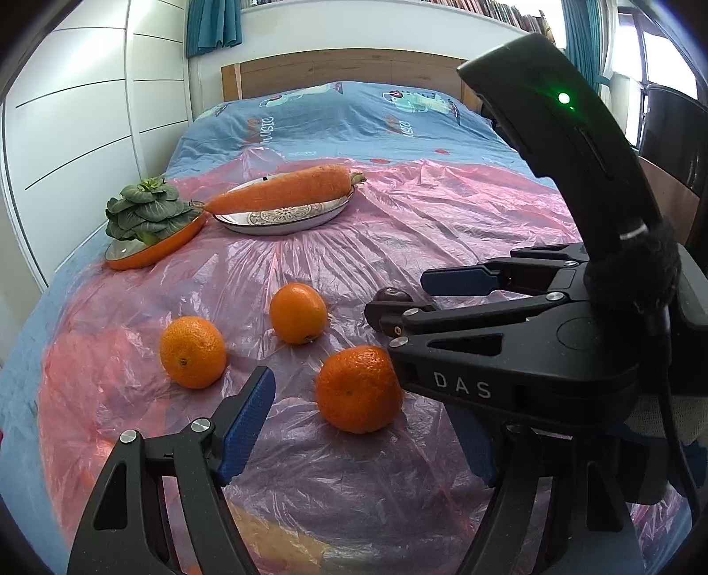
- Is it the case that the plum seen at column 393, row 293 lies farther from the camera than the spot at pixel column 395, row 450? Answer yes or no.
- Yes.
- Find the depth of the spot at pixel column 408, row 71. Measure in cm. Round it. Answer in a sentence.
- Measured from the camera, the spot at pixel column 408, row 71 is 114 centimeters away.
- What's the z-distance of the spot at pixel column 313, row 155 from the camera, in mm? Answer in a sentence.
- Along the camera's viewing axis, the spot at pixel column 313, row 155 is 562 millimeters out.
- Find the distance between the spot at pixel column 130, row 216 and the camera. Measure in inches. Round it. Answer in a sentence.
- The distance between the lens and the spot at pixel column 130, row 216 is 10 inches.
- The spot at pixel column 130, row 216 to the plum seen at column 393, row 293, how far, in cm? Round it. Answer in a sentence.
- Measured point to point, the spot at pixel column 130, row 216 and the plum seen at column 393, row 293 are 33 centimeters apart.
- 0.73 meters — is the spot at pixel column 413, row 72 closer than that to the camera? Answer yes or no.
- No.
